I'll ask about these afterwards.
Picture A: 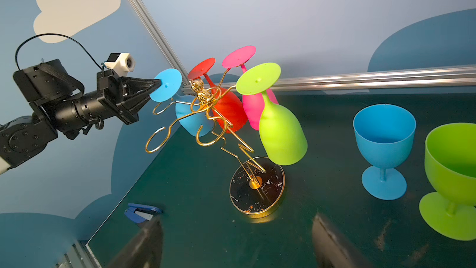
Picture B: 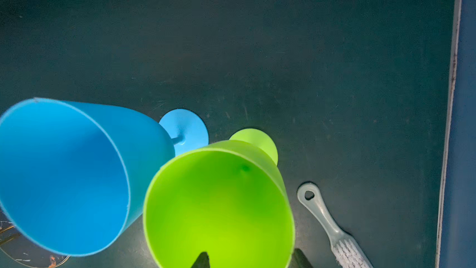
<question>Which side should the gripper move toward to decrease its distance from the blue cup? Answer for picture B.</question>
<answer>left</answer>
